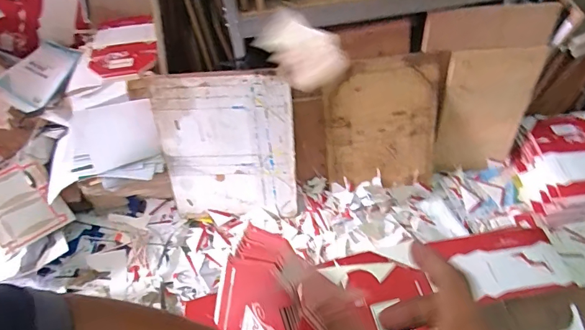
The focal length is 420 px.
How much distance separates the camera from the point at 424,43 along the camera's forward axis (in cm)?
139.6

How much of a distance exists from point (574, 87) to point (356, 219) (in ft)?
3.261

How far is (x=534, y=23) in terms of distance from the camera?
1.350 meters

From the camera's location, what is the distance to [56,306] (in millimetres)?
300

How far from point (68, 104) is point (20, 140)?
29.1 cm

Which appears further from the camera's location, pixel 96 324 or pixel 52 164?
pixel 52 164

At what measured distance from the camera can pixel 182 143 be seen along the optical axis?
5.030 ft

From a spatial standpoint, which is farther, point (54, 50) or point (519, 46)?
point (54, 50)

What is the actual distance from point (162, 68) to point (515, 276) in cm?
132.7

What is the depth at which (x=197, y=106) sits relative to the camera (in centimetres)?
144.7

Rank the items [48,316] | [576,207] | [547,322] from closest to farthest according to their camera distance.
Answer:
1. [48,316]
2. [547,322]
3. [576,207]

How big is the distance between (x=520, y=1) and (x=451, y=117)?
1.448ft

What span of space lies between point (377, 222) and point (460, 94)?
572 mm

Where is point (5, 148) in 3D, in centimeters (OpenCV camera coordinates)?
(-118.4, -6.7, 171.8)

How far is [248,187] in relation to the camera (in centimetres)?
160.6

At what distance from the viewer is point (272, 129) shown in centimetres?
146.9

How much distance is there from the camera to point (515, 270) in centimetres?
124.3

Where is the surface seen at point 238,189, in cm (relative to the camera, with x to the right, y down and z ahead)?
(-20.8, 9.6, 161.1)

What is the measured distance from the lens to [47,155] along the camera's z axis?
5.462 ft

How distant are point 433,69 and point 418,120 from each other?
192 millimetres

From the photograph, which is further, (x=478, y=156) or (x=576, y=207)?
(x=478, y=156)

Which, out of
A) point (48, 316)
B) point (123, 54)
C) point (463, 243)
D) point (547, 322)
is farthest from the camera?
point (123, 54)

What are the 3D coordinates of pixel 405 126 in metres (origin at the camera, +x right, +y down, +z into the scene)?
(0.416, -0.142, 1.541)
